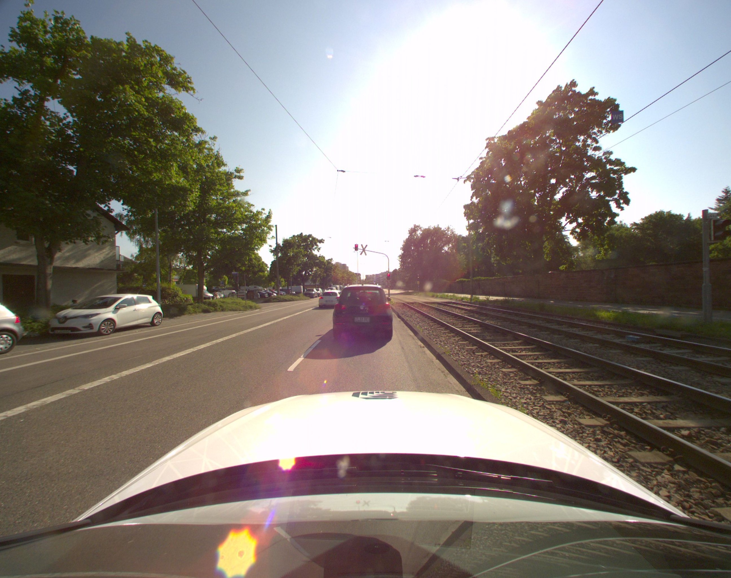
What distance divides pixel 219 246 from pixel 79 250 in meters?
8.39

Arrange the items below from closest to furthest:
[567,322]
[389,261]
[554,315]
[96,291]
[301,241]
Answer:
[567,322]
[554,315]
[96,291]
[389,261]
[301,241]

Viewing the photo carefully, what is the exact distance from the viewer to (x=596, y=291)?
56.5 feet

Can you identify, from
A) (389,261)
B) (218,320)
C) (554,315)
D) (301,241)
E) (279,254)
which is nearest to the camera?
(554,315)

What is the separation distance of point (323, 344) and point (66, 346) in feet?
28.7

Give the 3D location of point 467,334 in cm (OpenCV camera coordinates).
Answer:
(322, 152, 907)

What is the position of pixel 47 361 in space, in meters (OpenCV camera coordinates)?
(-7.65, 1.73, 6.47)

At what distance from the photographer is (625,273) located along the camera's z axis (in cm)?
1525

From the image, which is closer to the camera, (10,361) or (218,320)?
(10,361)

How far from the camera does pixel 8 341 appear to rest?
7658mm

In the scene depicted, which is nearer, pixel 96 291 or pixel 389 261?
pixel 96 291

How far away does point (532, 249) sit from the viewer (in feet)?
87.0

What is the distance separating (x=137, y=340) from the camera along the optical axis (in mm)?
9124

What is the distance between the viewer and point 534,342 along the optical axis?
723 cm

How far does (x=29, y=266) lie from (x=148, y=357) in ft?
55.2

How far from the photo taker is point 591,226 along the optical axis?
2140 centimetres

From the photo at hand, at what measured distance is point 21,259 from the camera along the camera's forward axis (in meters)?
15.9

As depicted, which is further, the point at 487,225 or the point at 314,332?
the point at 487,225

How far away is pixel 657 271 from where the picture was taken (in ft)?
44.4

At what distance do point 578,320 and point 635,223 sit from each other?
73.6m

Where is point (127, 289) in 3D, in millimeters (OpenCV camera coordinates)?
(-19328, 140, 21730)

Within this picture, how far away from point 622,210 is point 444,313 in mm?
15037

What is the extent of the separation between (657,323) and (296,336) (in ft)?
35.3
